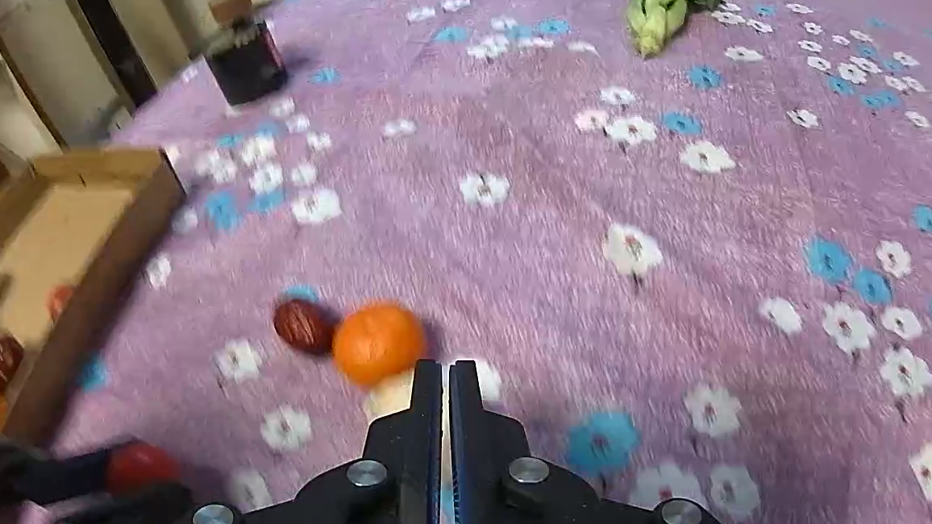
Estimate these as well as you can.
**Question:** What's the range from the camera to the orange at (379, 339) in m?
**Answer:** roughly 0.168 m

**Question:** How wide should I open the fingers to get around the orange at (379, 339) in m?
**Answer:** roughly 0.034 m

